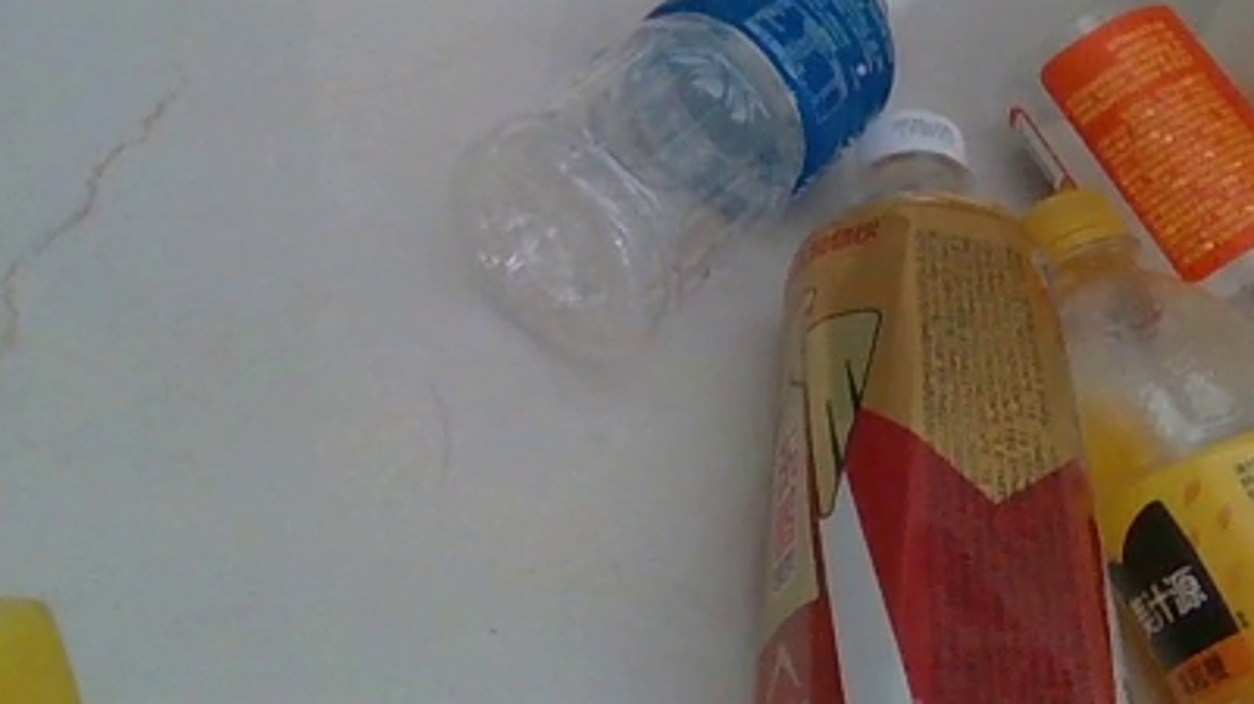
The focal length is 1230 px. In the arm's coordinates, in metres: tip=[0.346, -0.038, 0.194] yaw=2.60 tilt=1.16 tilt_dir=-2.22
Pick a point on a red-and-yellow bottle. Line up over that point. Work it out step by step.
Red-and-yellow bottle: pixel (927, 549)
Spot straight below the gripper: below the picture
Error right in the picture ≈ 0.075 m
Error up in the picture ≈ 0.065 m
Picture right, in the arm's axes = (cos(yaw), sin(yaw)) = (cos(2.60), sin(2.60)) = (-0.857, 0.516)
Picture up, in the arm's axes = (-sin(yaw), cos(yaw)) = (-0.516, -0.857)
Move = error right · picture right + error up · picture up = 0.075 · (-0.857, 0.516) + 0.065 · (-0.516, -0.857) = (-0.098, -0.017) m
Goal = tip + move = (0.346, -0.038) + (-0.098, -0.017) = (0.248, -0.055) m
Length of the move = √((-0.098)² + (-0.017)²) = 0.099 m
Already lined up (within 0.02 m)? 0.099 ≥ 0.02, so no
